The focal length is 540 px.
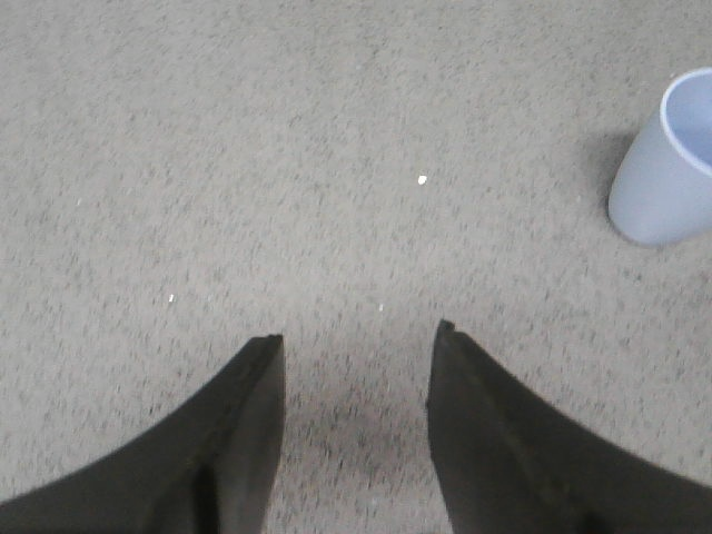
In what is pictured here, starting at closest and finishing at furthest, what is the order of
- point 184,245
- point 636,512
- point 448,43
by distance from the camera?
point 636,512 → point 184,245 → point 448,43

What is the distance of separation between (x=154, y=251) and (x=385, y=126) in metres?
0.194

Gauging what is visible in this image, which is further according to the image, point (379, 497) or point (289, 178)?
point (289, 178)

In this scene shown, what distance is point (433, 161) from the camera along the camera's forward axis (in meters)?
0.409

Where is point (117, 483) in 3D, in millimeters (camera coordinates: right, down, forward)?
(-28, 28, 65)

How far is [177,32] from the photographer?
0.467 m

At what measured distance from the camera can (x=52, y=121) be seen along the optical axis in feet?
1.402

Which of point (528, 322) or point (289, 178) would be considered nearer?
point (528, 322)

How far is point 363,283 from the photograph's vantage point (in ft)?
1.205

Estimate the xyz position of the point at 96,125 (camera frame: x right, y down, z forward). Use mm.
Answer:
(-202, -91, 426)

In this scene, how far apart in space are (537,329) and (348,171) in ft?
0.565

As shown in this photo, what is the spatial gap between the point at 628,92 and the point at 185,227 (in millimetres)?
356

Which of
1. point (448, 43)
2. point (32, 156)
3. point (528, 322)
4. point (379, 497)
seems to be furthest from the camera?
point (448, 43)

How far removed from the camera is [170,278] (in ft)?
1.214

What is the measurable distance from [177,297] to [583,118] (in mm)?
329

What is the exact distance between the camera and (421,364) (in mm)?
343

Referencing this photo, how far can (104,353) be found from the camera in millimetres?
348

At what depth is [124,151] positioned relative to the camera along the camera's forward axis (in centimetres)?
41.5

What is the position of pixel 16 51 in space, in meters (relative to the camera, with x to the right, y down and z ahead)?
(-0.284, -0.159, 0.459)

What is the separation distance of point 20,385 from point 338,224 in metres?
0.225

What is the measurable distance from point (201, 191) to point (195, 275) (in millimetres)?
66

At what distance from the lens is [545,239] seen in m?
0.380
